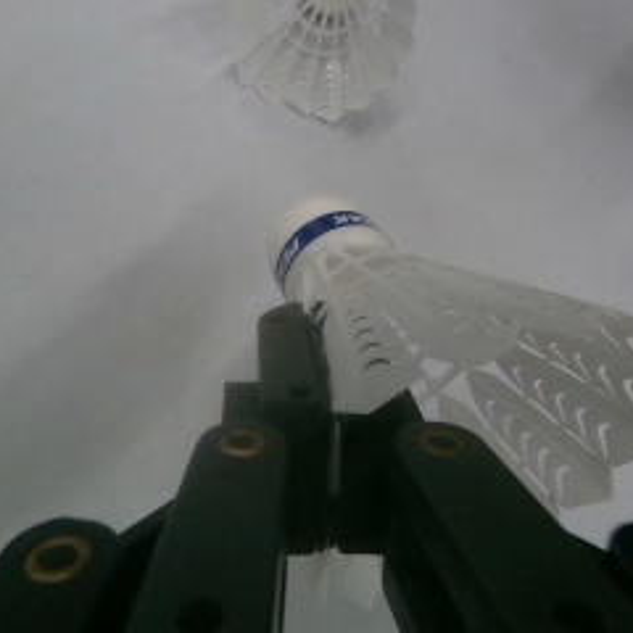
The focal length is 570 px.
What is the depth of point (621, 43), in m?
0.302
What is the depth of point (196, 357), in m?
0.164
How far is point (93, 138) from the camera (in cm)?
18.6
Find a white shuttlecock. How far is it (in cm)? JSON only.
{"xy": [328, 46], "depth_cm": 23.6}
